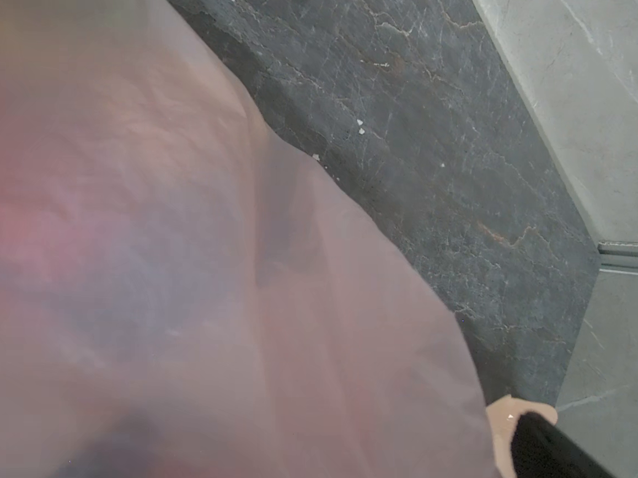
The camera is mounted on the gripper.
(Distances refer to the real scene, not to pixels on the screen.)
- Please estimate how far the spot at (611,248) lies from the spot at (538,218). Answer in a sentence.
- The straight-line distance between the spot at (611,248) and the spot at (538,218) is 9.4 inches.
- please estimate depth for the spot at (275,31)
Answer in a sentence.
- In camera coordinates, the spot at (275,31) has a depth of 10.6 inches.
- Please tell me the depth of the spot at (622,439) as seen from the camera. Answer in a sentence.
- Seen from the camera, the spot at (622,439) lies at a depth of 19.4 inches.
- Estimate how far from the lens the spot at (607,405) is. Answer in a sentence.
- In this image, the depth of the spot at (607,405) is roughly 20.6 inches.
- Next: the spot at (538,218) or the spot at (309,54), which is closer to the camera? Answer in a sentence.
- Checking the spot at (538,218) against the spot at (309,54), the one with less depth is the spot at (309,54).
